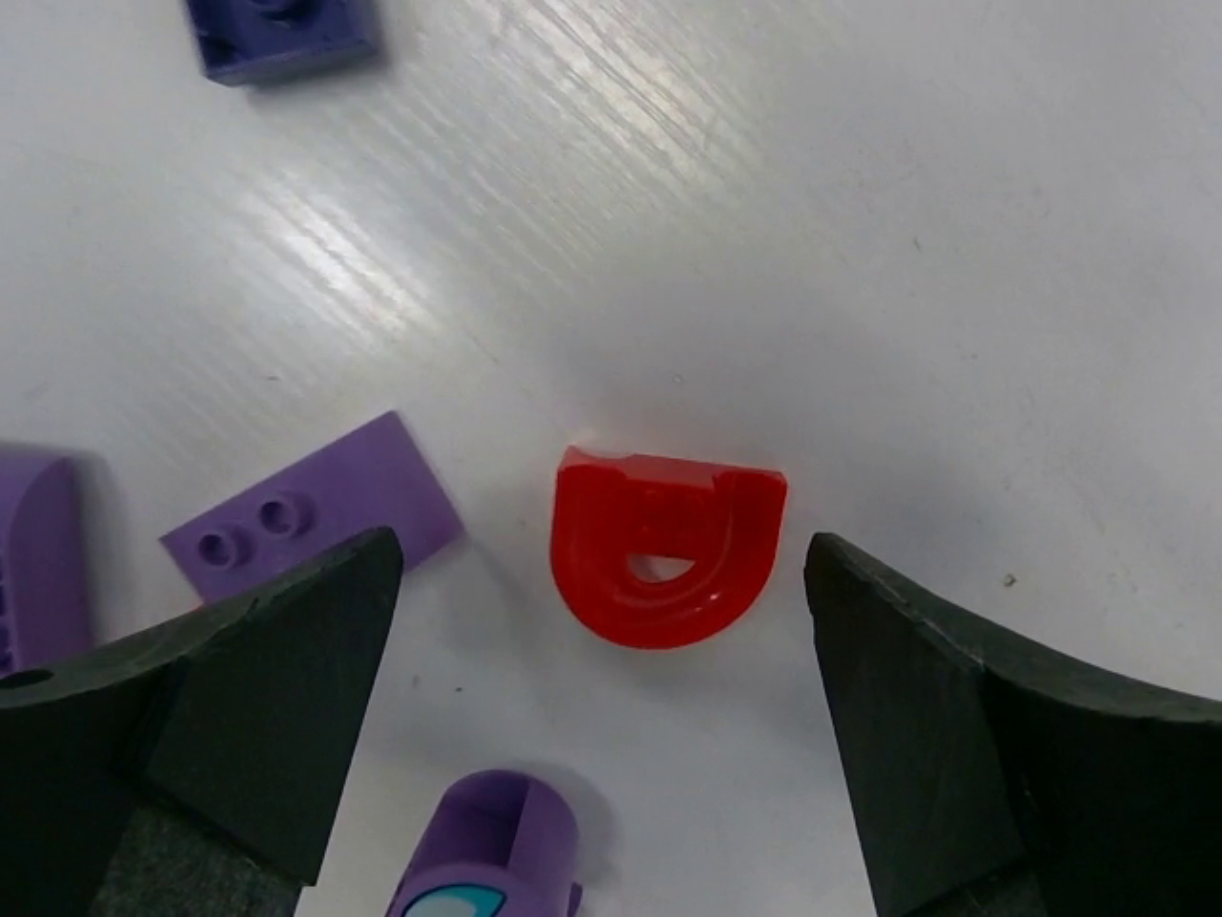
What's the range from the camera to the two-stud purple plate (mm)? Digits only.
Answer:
153
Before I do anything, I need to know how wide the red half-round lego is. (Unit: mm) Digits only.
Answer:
48
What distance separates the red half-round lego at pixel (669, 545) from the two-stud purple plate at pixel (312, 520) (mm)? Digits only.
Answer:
73
